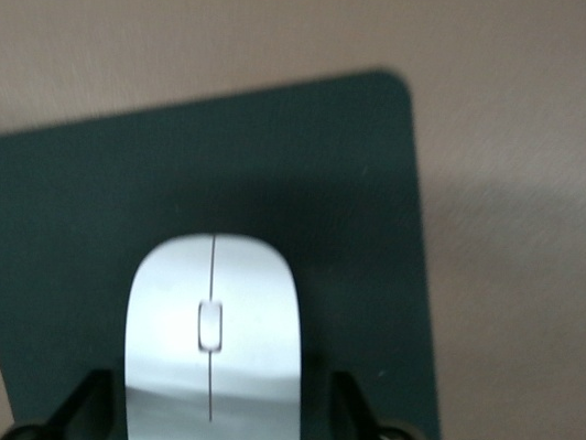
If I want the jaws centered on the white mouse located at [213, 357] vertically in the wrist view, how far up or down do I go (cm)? 3.1 cm up.
